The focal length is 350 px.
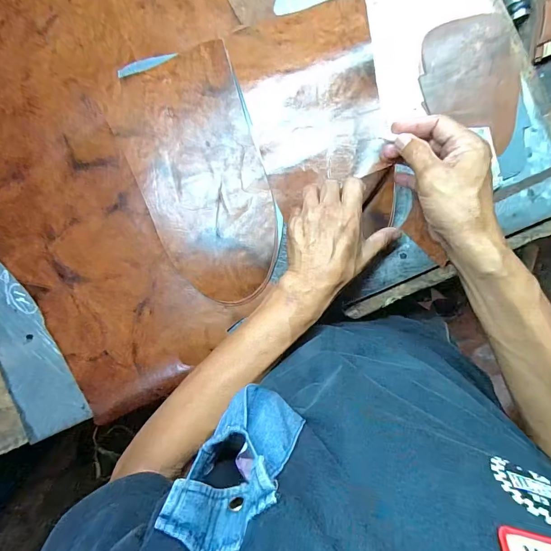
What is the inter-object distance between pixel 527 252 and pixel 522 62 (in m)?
1.091

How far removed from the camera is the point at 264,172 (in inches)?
16.90

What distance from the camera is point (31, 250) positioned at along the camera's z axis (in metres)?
0.457

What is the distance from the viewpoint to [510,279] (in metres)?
0.281

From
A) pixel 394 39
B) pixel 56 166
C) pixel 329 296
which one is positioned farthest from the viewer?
pixel 56 166

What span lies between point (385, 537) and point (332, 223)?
0.838 ft

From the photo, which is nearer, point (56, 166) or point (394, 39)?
point (394, 39)

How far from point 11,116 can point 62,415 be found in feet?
1.322

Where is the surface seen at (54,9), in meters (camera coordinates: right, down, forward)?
(-0.273, -0.328, 0.426)

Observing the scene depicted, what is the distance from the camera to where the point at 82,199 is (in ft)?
1.480

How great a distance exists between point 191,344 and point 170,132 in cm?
27.0

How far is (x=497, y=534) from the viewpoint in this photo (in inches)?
6.32

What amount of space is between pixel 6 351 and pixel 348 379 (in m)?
0.466

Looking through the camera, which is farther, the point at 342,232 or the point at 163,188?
the point at 163,188

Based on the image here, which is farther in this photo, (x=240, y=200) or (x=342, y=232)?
(x=240, y=200)

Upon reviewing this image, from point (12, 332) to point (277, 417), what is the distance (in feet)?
1.377

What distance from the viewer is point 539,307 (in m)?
0.278

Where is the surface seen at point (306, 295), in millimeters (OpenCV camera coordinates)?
(30, 20, 340)

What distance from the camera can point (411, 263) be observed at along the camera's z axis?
426 mm

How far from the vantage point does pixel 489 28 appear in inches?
15.57

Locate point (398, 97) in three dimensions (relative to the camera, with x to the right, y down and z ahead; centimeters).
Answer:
(14.7, -21.2, 41.3)

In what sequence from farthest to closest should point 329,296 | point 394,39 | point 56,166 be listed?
point 56,166
point 394,39
point 329,296

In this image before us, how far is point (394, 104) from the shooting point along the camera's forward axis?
41.3 centimetres
